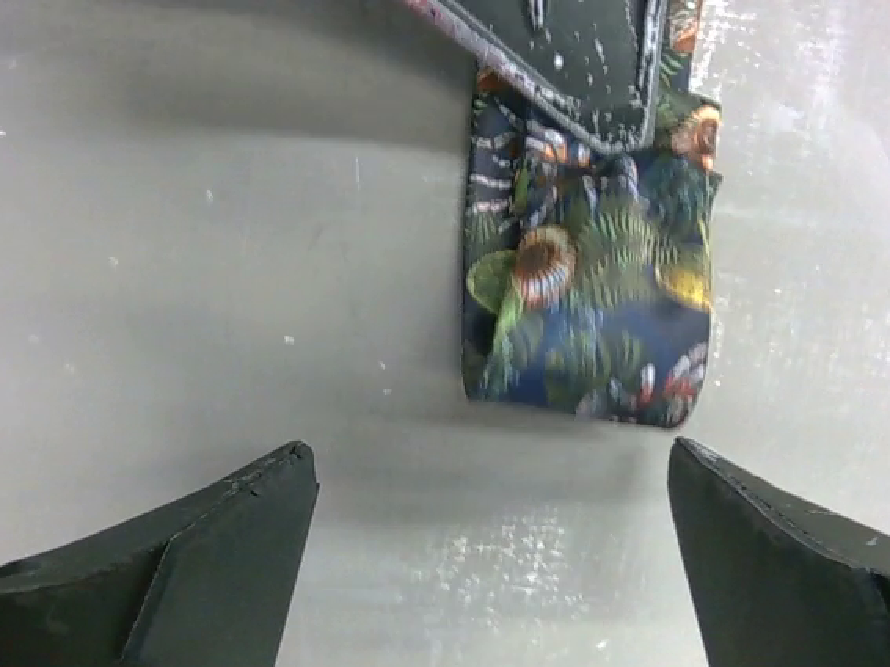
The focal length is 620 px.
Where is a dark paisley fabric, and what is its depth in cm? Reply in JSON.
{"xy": [587, 250], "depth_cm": 12.9}
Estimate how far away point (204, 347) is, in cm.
15.4
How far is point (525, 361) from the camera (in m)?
0.129
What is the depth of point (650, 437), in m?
0.166
